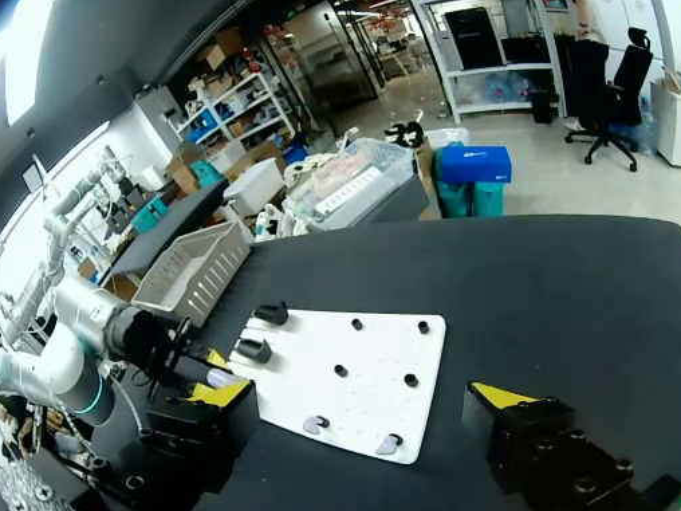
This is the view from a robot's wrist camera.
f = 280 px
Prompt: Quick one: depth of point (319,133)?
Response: About 3.59 m from the camera.

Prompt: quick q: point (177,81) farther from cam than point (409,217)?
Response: yep

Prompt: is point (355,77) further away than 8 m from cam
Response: nope

